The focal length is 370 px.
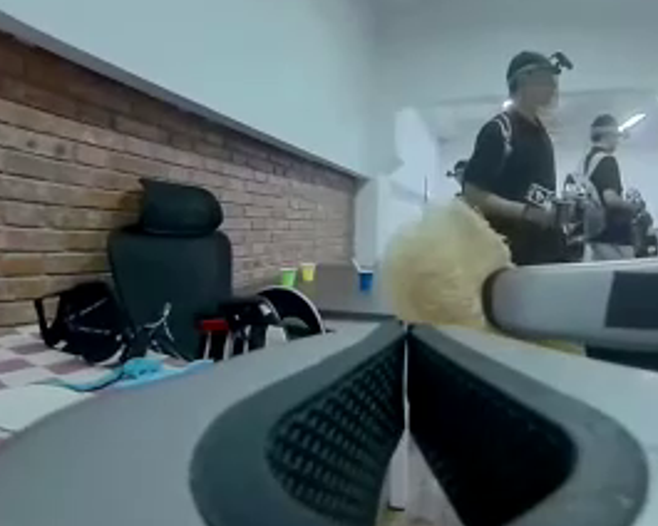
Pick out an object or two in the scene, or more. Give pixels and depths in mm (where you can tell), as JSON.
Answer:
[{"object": "sponge", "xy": [440, 261], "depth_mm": 147}, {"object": "plate", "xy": [28, 403]}]

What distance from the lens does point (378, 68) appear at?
310.6 cm

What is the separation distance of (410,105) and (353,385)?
337.1cm

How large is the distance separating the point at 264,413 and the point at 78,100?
1.20 m

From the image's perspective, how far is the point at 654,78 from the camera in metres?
2.27

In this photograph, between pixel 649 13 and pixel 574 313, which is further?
pixel 649 13

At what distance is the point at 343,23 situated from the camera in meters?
2.38

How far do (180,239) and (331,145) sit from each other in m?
1.41

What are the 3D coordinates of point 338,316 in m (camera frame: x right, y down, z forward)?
(0.032, 0.183, 1.327)

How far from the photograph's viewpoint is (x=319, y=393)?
8.5cm

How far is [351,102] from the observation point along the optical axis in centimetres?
264.0

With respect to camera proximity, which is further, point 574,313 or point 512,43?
point 512,43

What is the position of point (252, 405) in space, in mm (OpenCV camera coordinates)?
(-16, 30, 81)

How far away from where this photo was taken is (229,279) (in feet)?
4.76

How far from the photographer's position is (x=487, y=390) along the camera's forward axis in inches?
3.24

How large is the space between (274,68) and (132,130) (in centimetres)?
79.3

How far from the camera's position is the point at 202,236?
133.4 centimetres

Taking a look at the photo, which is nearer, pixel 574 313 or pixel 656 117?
pixel 574 313
